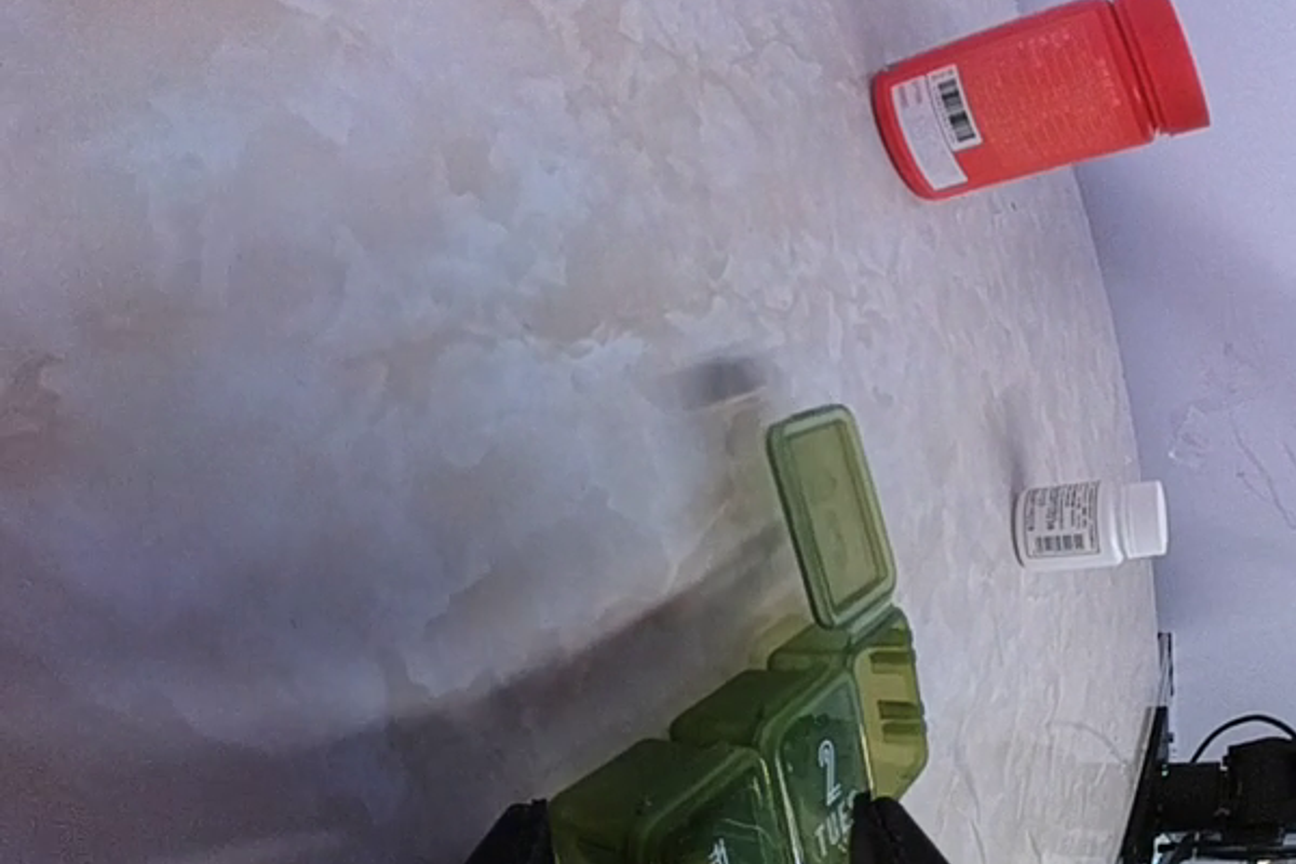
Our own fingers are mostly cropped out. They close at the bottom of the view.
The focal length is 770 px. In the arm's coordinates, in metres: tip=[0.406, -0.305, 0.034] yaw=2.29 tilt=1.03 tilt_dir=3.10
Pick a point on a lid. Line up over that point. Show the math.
Lid: pixel (1145, 7)
Spot straight below the gripper: (699, 833)
Error right in the picture ≈ 0.118 m
Error up in the picture ≈ 0.193 m
Picture right, in the arm's axes = (cos(yaw), sin(yaw)) = (cos(2.29), sin(2.29)) = (-0.659, 0.752)
Picture up, in the arm's axes = (-sin(yaw), cos(yaw)) = (-0.752, -0.659)
Move = error right × picture right + error up × picture up = 0.118 × (-0.659, 0.752) + 0.193 × (-0.752, -0.659) = (-0.223, -0.038) m
Goal = tip + move = (0.406, -0.305) + (-0.223, -0.038) = (0.183, -0.343) m
Length of the move = √((-0.223)² + (-0.038)²) = 0.226 m
Lined up before the move (within 0.02 m)? 0.226 ≥ 0.02, so no
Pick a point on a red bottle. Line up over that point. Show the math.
Red bottle: pixel (1072, 83)
Spot straight below the gripper: (699, 833)
Error right in the picture ≈ 0.122 m
Error up in the picture ≈ 0.177 m
Picture right, in the arm's axes = (cos(yaw), sin(yaw)) = (cos(2.29), sin(2.29)) = (-0.659, 0.752)
Picture up, in the arm's axes = (-sin(yaw), cos(yaw)) = (-0.752, -0.659)
Move = error right × picture right + error up × picture up = 0.122 × (-0.659, 0.752) + 0.177 × (-0.752, -0.659) = (-0.214, -0.025) m
Goal = tip + move = (0.406, -0.305) + (-0.214, -0.025) = (0.192, -0.330) m
Length of the move = √((-0.214)² + (-0.025)²) = 0.215 m
Lined up before the move (within 0.02 m)? 0.215 ≥ 0.02, so no
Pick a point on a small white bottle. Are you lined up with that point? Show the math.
Small white bottle: pixel (1083, 525)
Spot straight below the gripper: (699, 833)
Error right in the picture ≈ 0.216 m
Error up in the picture ≈ 0.057 m
Picture right, in the arm's axes = (cos(yaw), sin(yaw)) = (cos(2.29), sin(2.29)) = (-0.659, 0.752)
Picture up, in the arm's axes = (-sin(yaw), cos(yaw)) = (-0.752, -0.659)
Move = error right × picture right + error up × picture up = 0.216 × (-0.659, 0.752) + 0.057 × (-0.752, -0.659) = (-0.185, 0.125) m
Goal = tip + move = (0.406, -0.305) + (-0.185, 0.125) = (0.221, -0.180) m
Length of the move = √((-0.185)² + 0.125²) = 0.223 m
Lined up (within 0.02 m)? 0.223 ≥ 0.02, so no
